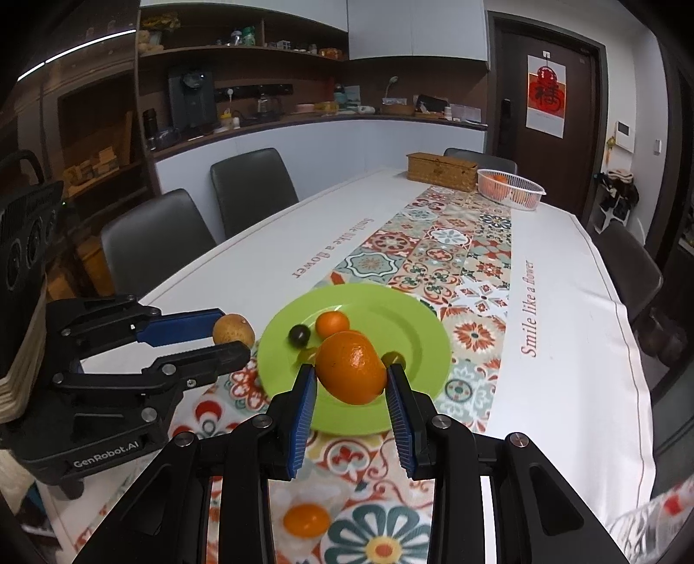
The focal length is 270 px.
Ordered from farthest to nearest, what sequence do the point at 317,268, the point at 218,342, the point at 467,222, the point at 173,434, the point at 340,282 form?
the point at 467,222, the point at 317,268, the point at 340,282, the point at 173,434, the point at 218,342

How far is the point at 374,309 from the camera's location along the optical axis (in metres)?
0.35

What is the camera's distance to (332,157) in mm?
1510

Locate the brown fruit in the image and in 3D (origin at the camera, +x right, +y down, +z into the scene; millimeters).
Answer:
(233, 329), at (-67, 17, 141)

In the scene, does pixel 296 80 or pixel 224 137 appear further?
pixel 296 80

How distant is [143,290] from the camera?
66.5 centimetres

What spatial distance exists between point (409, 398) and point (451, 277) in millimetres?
374

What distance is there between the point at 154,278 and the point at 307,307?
67.1cm

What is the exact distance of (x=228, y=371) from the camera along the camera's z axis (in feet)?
0.42

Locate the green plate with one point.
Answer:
[416, 330]

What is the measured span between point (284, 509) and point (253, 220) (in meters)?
1.05

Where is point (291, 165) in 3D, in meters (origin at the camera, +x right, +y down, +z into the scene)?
(-0.314, -0.697, 1.253)

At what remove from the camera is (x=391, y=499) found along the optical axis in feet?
0.59

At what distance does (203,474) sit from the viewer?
0.192ft

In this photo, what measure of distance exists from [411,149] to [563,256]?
1539 millimetres

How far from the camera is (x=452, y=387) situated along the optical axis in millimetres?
266

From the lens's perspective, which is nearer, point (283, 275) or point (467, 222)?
point (283, 275)

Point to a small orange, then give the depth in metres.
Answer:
[306,519], 0.150 metres

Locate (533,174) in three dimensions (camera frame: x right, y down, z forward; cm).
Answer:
(149.0, -101.7, 163.4)

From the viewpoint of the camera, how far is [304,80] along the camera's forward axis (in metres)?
1.52
